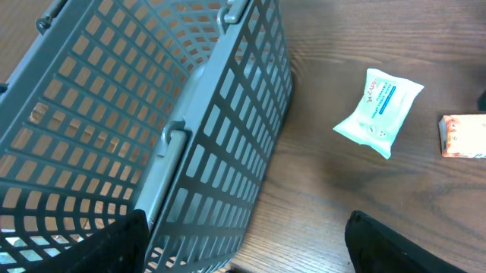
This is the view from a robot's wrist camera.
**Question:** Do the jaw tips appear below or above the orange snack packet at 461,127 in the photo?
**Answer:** below

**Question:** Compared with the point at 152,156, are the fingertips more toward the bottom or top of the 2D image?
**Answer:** bottom

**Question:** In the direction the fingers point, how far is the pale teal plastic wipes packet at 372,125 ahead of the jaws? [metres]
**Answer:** 0.264 m

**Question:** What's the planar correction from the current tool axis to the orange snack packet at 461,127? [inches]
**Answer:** right: 11.1 in and down: 2.2 in

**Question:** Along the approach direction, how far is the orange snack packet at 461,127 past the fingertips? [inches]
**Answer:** 8.6 in

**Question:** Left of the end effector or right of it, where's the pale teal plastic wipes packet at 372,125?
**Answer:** right

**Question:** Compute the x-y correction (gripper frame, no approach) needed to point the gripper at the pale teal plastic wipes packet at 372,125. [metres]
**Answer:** right: 0.190 m and down: 0.073 m

